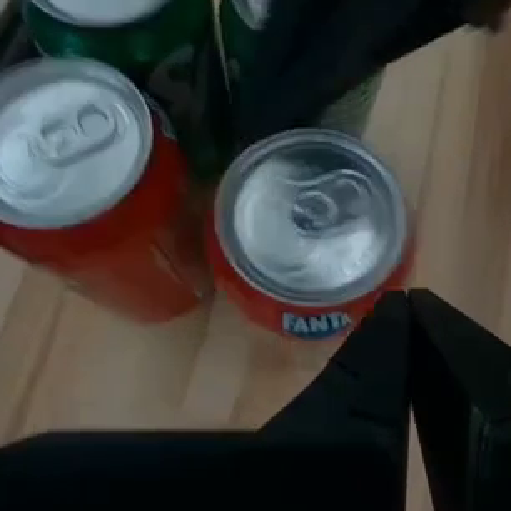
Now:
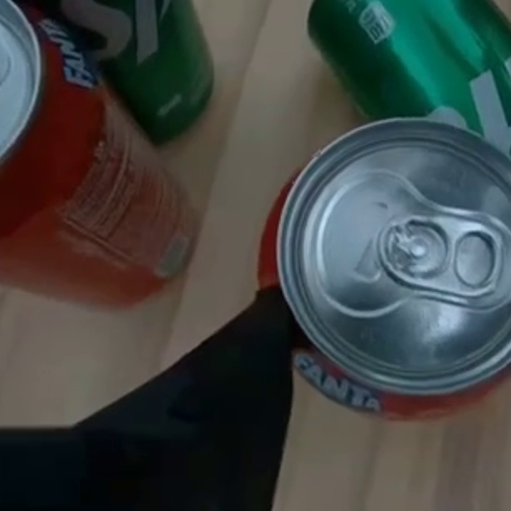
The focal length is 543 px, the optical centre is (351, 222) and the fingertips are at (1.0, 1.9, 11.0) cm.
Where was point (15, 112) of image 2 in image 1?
[131, 160]
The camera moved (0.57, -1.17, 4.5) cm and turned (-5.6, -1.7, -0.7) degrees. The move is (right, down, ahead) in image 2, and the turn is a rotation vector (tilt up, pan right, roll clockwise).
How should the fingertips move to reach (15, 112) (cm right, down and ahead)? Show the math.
Same point in image 1: (131, 160)
Lens distortion: small
Corrected for the turn = (131, 160) rotated by (5.6, 1.7, 0.7) degrees = (147, 104)
Disparity in x = 147 - 15 = 132 px
Pixels from centre = 147 - 351 = -204 px
Depth = (focal length * move right - pixels from centre * move ahead) / disparity = (543 * 0.57 - (-204) * 4.5) / 132 = (309.51 - (-918)) / 132 = 1227.51 / 132 = 9.3 cm
Right of the camera = (x - centre x) * depth / focal length = (15 - 351) * 9.3 / 543 = -5.8 cm
Down from the camera = (y - centre y) * depth / focal length = (112 - 222) * 9.3 / 543 = -1.9 cm
Offset = (right, down, depth) - fingertips = (-5.8, -1.9, 9.3) - (1.0, 1.9, 11.0) = (-6.8, -3.8, -1.7) cm
Between the fingers? no
